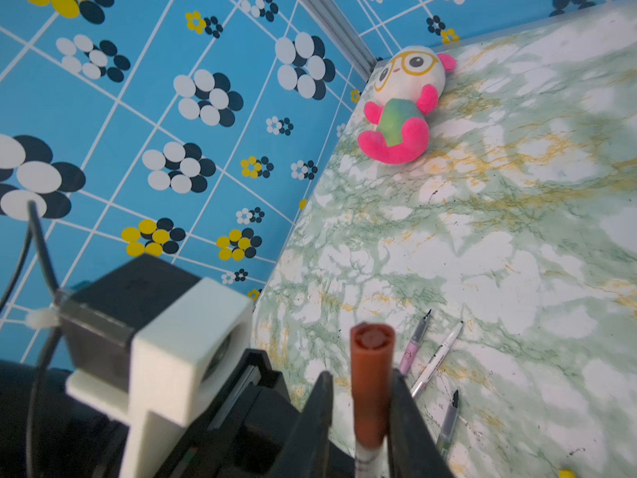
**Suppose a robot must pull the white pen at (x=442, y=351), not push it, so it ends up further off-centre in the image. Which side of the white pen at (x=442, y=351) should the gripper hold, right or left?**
right

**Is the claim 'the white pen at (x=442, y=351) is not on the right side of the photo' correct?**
no

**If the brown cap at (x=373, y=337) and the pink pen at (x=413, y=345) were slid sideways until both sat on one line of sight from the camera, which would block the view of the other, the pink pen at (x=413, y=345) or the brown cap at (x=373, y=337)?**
the brown cap

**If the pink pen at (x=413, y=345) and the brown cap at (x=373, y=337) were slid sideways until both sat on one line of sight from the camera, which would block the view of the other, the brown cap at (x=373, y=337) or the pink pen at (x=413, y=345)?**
the brown cap

